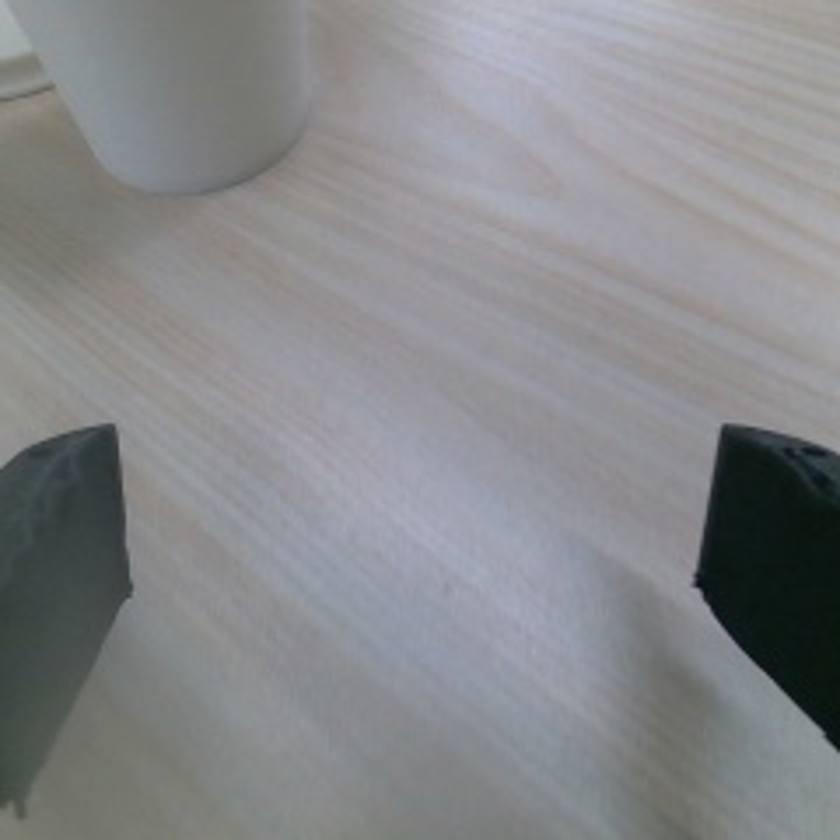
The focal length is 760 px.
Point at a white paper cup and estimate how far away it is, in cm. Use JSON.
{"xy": [176, 75], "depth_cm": 15.4}
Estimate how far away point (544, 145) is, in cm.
17.8
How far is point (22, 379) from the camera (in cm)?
15.3
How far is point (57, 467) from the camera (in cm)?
8.2
